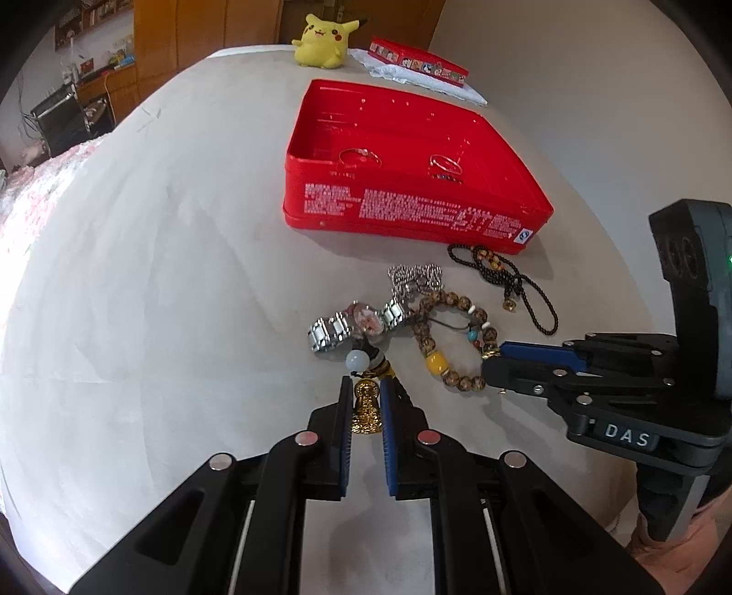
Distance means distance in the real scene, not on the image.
the spot at <145, 402> / the spot at <212, 186> distance - 0.206 m
the spot at <212, 186> depth (from camera) - 0.226 m
depth to the spot at <457, 545> - 0.040 m
